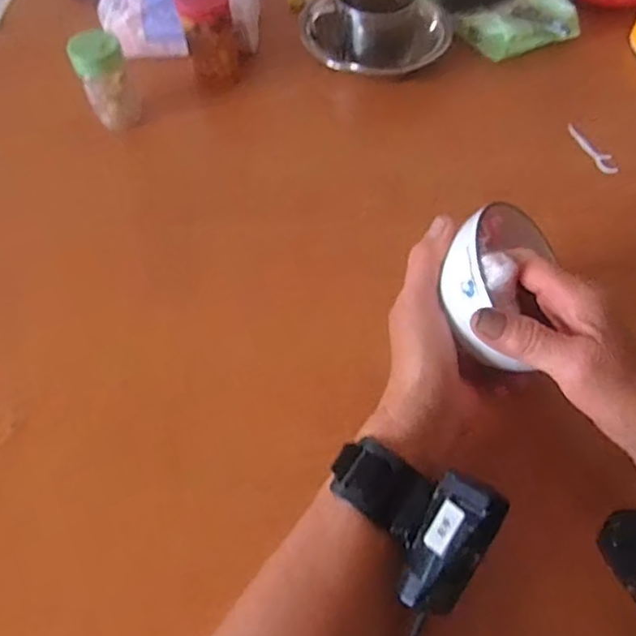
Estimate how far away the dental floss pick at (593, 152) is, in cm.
62.4
